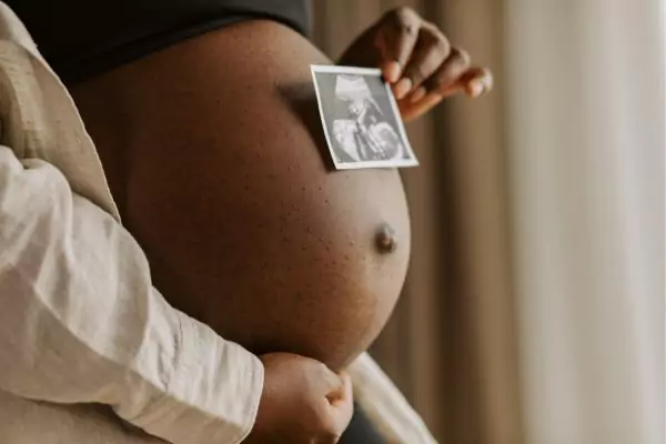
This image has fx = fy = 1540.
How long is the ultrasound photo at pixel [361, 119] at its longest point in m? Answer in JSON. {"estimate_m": 0.11}
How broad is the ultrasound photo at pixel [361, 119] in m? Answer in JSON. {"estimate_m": 0.07}
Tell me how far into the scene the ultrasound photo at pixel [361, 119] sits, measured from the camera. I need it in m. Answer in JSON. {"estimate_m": 1.40}
